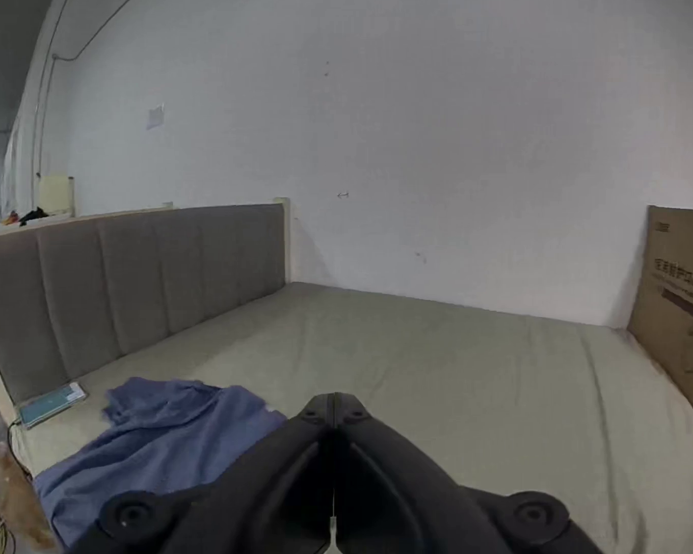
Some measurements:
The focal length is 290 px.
Which is closer to the camera if you compare point (111, 393) and point (344, 40)? Point (111, 393) is nearer the lens.
Report the depth value at point (279, 85). No need to be exact. It's 112 cm away.
Which sits closer to the camera, point (312, 60) or point (578, 319), in this frame? That would be point (578, 319).
distance from camera to point (499, 202)? No need to be exact. Approximately 93 cm.
